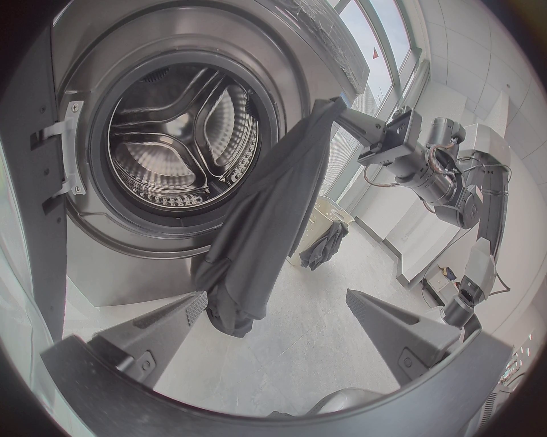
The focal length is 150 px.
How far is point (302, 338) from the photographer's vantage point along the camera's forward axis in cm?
48.5

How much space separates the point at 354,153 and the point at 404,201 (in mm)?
1053

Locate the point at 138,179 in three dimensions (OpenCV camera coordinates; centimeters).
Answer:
(-41.6, -12.2, 35.2)

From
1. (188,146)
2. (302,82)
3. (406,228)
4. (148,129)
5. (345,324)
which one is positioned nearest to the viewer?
(302,82)

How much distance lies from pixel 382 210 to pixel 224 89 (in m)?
2.44

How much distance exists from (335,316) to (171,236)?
2.595 ft

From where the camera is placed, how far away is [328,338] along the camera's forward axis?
0.52 metres

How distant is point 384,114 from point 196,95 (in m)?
2.15

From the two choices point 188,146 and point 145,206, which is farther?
point 188,146

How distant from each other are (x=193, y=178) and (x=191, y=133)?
0.561ft

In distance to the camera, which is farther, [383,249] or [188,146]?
[383,249]

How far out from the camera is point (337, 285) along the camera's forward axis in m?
0.84

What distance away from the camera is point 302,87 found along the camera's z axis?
0.20m

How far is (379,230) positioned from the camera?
2045mm

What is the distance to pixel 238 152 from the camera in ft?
1.80

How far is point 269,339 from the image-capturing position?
0.44m

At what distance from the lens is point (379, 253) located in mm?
1709

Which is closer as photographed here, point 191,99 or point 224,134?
point 191,99

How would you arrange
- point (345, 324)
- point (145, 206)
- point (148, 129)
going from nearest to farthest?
point (145, 206) < point (148, 129) < point (345, 324)

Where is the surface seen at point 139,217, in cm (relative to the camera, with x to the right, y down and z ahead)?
(-23.5, -0.2, 20.7)

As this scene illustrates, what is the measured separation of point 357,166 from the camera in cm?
168.7

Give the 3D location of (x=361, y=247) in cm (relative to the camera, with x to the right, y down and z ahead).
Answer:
(103.4, 33.9, 155.4)

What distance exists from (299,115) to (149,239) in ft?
1.23
